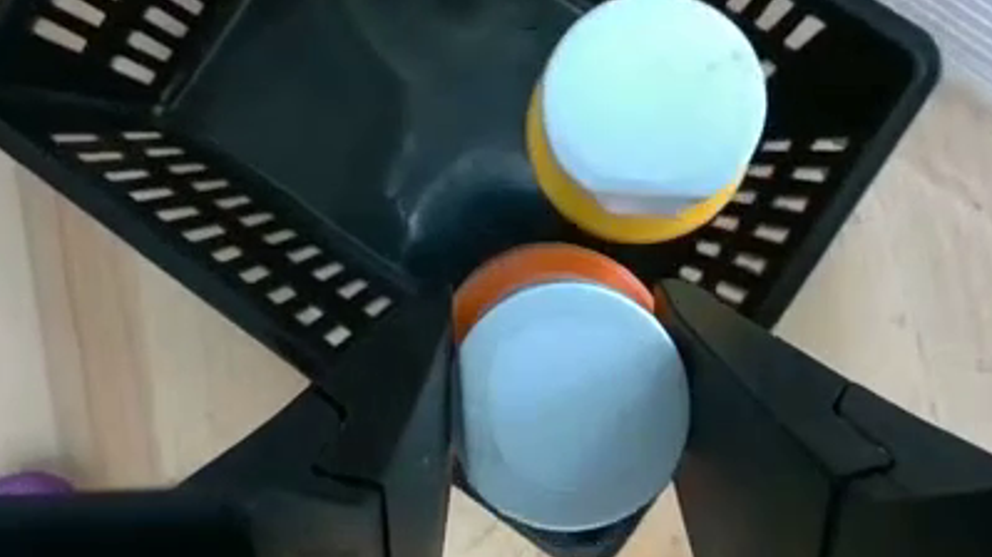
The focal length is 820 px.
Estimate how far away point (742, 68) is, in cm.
9.3
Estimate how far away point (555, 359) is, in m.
0.087
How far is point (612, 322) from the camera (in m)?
0.087
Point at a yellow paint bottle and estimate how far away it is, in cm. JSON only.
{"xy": [650, 115], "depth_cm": 9.4}
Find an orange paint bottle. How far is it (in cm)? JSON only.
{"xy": [558, 386], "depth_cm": 8.6}
